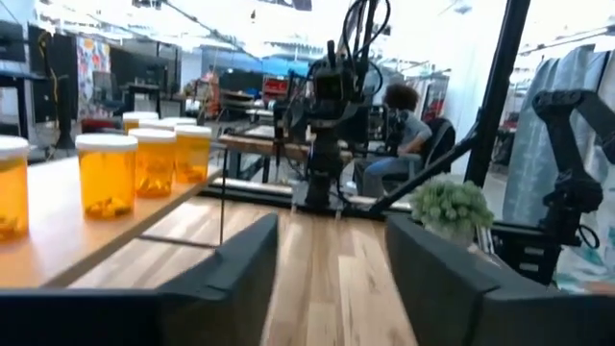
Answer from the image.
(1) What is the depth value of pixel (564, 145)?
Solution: 70.4 cm
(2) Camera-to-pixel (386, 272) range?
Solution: 51.1 cm
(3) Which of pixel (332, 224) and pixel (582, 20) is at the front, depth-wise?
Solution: pixel (332, 224)
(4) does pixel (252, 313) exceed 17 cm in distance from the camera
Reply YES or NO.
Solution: NO
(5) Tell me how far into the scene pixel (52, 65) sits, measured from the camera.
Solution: 352.2 cm
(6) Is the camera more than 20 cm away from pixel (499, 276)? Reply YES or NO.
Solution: NO
